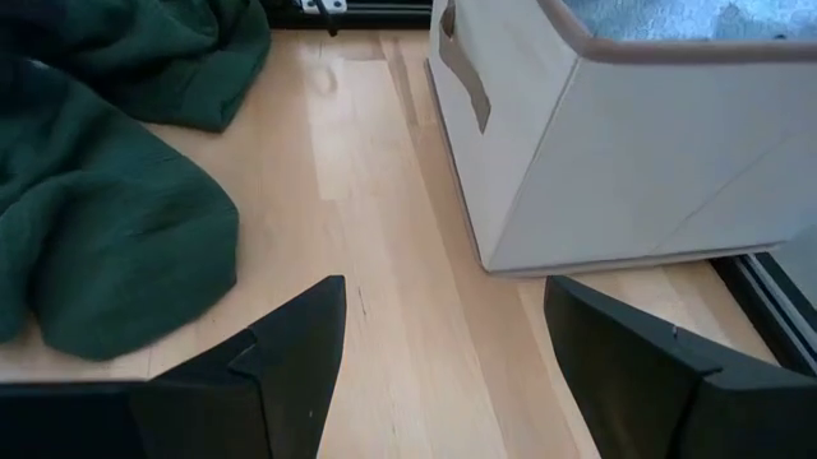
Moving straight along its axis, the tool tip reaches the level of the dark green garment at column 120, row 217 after 0.160 m.
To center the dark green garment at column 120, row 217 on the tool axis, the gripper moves 0.200 m to the left and 0.033 m down.
